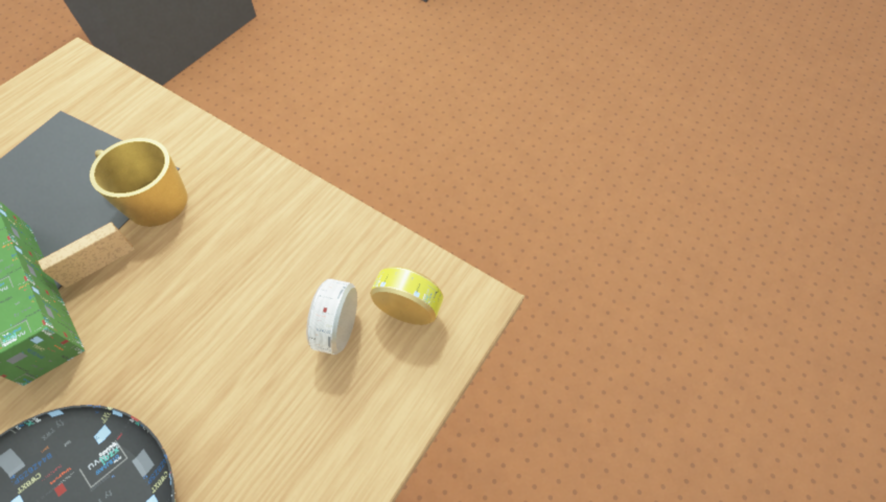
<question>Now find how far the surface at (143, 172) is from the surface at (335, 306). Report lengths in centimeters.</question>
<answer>38.9</answer>
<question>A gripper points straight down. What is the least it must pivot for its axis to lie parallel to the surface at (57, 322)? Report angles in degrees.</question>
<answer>0</answer>
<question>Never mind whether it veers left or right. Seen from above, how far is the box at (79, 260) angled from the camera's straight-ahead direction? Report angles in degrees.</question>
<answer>49</answer>
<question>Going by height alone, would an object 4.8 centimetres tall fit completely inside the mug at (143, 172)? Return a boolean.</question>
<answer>true</answer>
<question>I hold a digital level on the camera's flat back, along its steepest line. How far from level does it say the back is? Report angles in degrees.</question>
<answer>31</answer>
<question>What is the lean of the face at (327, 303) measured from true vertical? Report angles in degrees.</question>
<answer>86</answer>
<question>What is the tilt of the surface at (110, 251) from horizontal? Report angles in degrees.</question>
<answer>90</answer>
